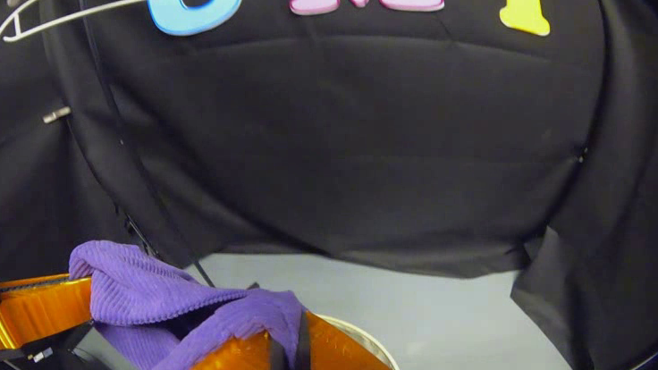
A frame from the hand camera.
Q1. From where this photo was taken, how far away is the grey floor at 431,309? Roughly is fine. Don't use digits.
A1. Nine hundred thirty-three millimetres.

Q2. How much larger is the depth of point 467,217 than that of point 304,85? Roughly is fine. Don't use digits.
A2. Two hundred thirty millimetres.

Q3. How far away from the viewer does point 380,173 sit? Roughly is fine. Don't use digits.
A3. Eight hundred two millimetres.

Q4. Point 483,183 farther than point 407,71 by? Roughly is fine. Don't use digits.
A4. One hundred eighty-four millimetres.

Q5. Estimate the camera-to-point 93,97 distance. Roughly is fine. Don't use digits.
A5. Six hundred ninety-six millimetres.

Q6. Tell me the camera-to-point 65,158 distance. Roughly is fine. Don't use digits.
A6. Seven hundred seventy-eight millimetres.

